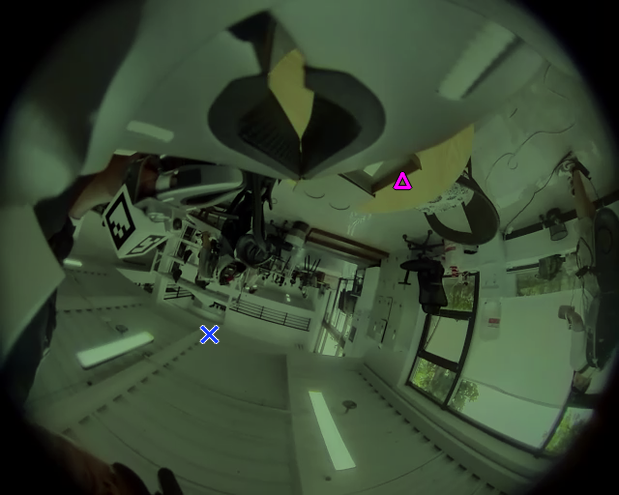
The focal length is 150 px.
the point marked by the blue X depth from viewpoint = 8.5 ft.
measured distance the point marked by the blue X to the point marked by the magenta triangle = 12.8 ft.
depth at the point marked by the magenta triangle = 1.3 ft.
